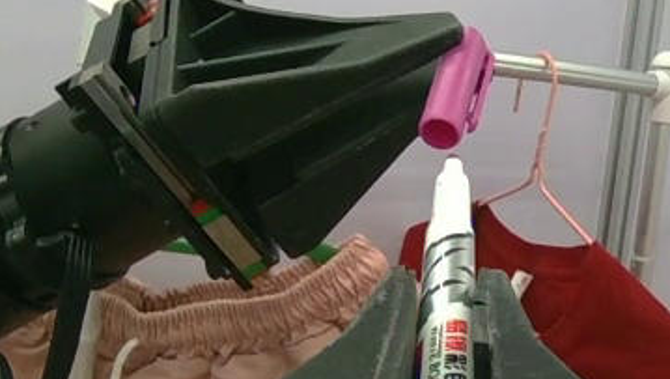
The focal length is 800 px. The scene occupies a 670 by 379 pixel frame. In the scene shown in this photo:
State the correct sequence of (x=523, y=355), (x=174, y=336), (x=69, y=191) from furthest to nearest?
(x=174, y=336)
(x=69, y=191)
(x=523, y=355)

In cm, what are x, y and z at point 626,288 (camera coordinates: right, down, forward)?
(20.1, 6.8, 52.7)

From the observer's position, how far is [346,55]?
0.731ft

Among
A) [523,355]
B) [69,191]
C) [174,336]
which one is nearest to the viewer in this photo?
[523,355]

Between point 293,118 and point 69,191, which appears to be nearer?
point 293,118

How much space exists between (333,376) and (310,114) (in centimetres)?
13.1

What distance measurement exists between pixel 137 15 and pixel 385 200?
550 mm

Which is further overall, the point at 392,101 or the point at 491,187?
the point at 491,187

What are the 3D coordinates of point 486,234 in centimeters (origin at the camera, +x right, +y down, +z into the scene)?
(13.3, 3.9, 68.9)

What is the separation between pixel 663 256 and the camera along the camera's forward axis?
88.6 centimetres

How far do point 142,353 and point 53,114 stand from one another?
27.6 centimetres

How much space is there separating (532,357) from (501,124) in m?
0.78

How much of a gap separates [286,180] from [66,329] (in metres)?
0.08

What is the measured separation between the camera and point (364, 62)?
215mm

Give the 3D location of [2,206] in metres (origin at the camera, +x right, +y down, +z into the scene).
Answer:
(-0.094, 0.005, 0.254)

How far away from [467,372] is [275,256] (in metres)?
0.14

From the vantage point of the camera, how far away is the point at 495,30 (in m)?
0.86

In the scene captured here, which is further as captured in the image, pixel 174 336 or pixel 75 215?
pixel 174 336

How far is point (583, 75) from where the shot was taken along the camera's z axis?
0.63 meters

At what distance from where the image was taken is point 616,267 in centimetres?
53.6

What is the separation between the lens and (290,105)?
217 millimetres

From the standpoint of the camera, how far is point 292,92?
8.49 inches

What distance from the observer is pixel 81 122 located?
227 millimetres
